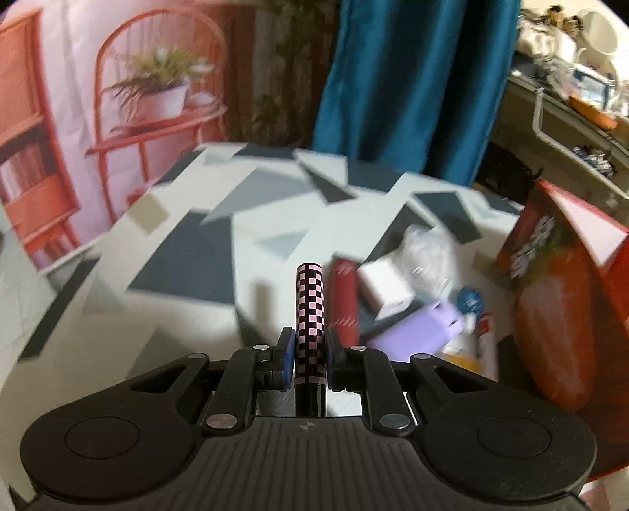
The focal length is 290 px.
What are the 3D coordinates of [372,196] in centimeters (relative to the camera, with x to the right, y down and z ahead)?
(9.4, -10.0, 41.3)

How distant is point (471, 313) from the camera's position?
254mm

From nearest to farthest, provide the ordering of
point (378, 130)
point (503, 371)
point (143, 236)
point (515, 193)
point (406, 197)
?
point (503, 371) → point (143, 236) → point (406, 197) → point (378, 130) → point (515, 193)

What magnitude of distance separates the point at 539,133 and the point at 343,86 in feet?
1.653

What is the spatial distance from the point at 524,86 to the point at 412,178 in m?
0.421

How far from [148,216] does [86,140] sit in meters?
0.505

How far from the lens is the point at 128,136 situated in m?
0.646

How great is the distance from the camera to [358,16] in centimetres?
31.4

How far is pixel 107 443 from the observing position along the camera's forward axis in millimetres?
44

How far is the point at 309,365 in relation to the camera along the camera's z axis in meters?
0.126

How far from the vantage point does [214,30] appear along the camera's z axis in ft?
2.038

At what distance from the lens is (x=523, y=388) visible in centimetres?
20.6

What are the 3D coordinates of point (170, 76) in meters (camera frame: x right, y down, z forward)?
(-0.382, -0.523, 0.624)

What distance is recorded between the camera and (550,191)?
246 mm

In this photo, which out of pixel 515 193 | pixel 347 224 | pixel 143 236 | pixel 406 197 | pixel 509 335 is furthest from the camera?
pixel 515 193

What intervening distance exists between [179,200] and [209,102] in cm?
60.1

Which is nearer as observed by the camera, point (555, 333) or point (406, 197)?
point (555, 333)

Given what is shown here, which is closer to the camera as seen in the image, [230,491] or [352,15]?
[230,491]

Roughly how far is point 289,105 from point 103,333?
105.5 centimetres

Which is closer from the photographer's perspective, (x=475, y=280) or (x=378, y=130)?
(x=475, y=280)

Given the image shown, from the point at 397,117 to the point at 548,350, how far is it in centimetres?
42.1

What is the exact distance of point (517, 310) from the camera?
0.834ft

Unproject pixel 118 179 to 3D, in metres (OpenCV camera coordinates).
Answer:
(-0.543, -0.244, 0.690)
